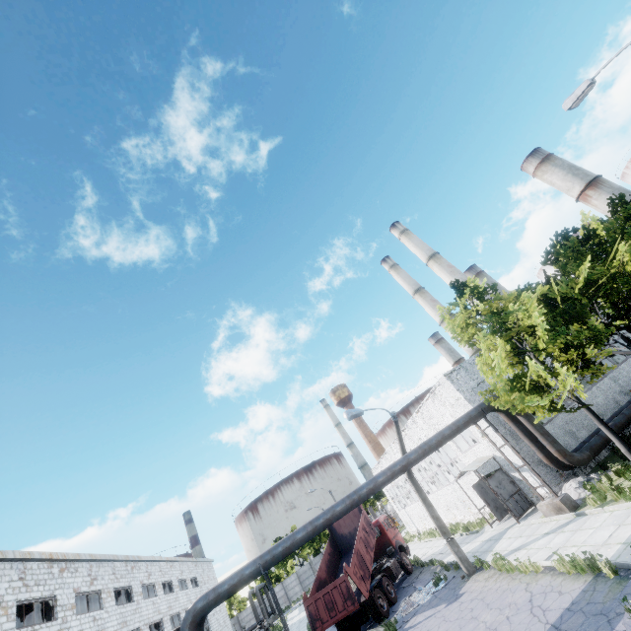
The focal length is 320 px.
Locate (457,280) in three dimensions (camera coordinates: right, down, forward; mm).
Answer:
(6706, -1648, 14852)

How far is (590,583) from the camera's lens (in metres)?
8.55

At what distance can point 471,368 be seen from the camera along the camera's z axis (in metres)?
20.1

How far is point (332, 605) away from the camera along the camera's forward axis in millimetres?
15875

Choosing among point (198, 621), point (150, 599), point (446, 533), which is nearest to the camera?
point (198, 621)

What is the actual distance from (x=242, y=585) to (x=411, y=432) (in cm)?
1824

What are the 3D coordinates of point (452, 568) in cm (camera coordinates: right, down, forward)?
(741, 1373, 1712)

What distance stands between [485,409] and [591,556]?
24.7 ft

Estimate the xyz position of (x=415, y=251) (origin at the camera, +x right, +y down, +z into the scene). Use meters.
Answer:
(14.47, -9.20, 45.62)

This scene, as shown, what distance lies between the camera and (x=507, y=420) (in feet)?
55.9

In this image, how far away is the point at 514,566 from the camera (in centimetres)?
1199

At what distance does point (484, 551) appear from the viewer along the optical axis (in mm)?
16141

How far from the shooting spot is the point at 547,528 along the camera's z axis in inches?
533

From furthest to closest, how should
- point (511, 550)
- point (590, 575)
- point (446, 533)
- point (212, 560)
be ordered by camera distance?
1. point (212, 560)
2. point (446, 533)
3. point (511, 550)
4. point (590, 575)

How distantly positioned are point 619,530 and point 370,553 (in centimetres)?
1335

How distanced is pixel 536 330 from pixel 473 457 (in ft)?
37.3

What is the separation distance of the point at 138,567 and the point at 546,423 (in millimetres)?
31422

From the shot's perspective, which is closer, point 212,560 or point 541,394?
point 541,394

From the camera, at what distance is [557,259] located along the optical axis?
19.6 meters

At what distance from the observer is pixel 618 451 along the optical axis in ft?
52.5

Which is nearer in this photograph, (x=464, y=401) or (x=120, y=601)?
(x=464, y=401)

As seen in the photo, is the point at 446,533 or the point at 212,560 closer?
the point at 446,533

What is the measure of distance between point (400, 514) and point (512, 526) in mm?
23340
